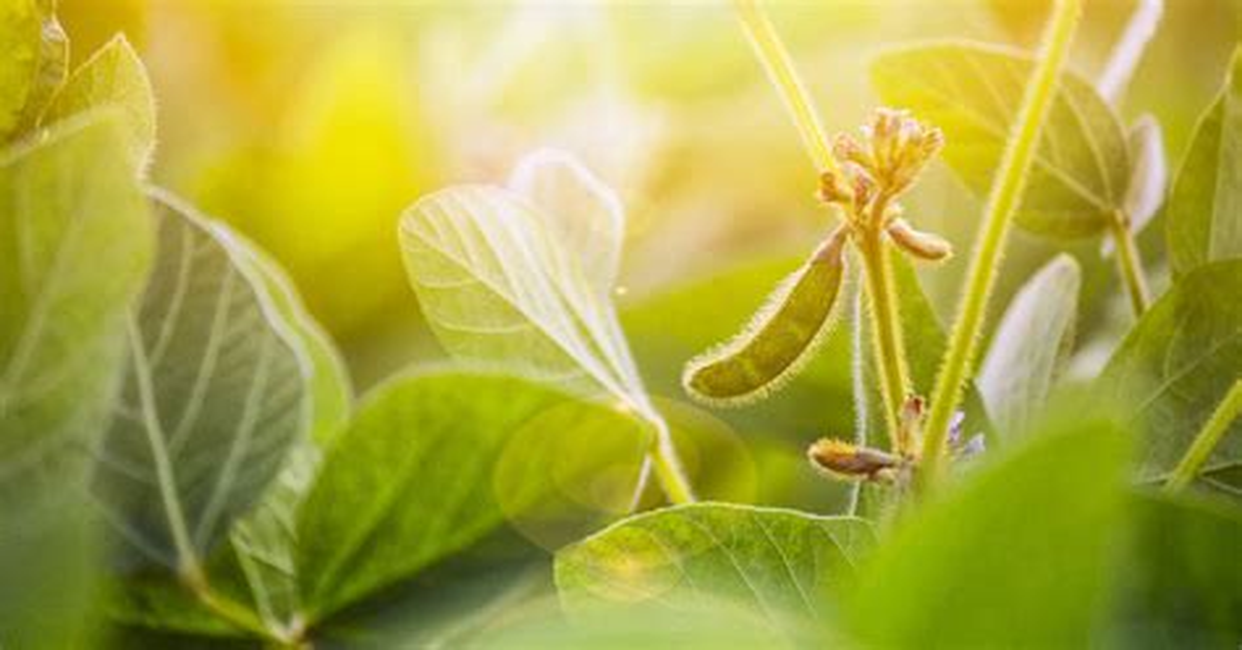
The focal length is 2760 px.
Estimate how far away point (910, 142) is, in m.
0.485
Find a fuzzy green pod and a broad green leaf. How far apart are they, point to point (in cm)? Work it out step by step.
Fuzzy green pod: pixel (774, 334), depth ~ 49.6 cm
Broad green leaf: pixel (200, 397), depth ~ 47.7 cm
Difference in the image plane ~ 10.1 cm
Depth difference = 49.6 - 47.7 = 1.9 cm
Straight-line distance = sqrt(difference in the image plane**2 + depth difference**2) = sqrt(10.1**2 + 1.9**2) = 10.3 cm
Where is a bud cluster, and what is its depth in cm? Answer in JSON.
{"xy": [884, 176], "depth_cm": 48.1}
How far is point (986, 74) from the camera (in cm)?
61.3
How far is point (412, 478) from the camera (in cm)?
48.6
